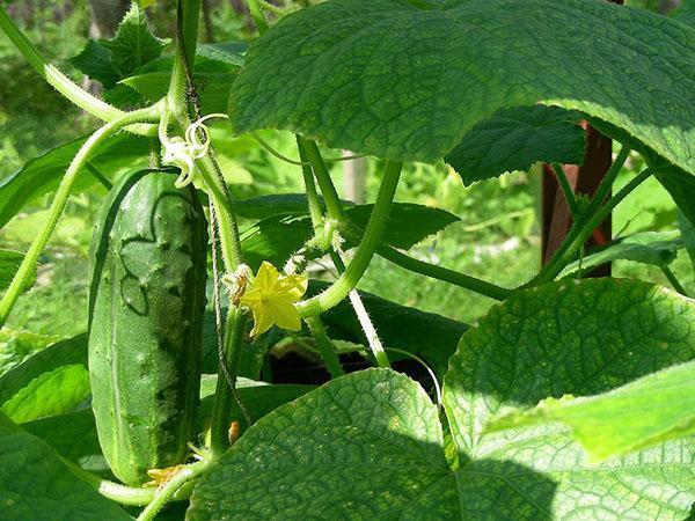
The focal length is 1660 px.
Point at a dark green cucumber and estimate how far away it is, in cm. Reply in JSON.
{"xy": [147, 323], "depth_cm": 72.5}
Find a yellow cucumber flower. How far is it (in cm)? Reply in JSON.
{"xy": [275, 299], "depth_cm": 69.8}
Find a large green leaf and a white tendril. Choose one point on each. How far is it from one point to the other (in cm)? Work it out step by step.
Large green leaf: pixel (299, 230), depth ~ 93.1 cm
White tendril: pixel (189, 149), depth ~ 69.8 cm
Difference across the image ~ 5.0 cm
Depth difference = 93.1 - 69.8 = 23.3 cm
Total distance = sqrt(difference across the image**2 + depth difference**2) = sqrt(5.0**2 + 23.3**2) = 23.8 cm
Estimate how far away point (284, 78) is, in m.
0.64
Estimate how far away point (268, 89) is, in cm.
63.5
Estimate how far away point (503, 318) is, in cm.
70.4
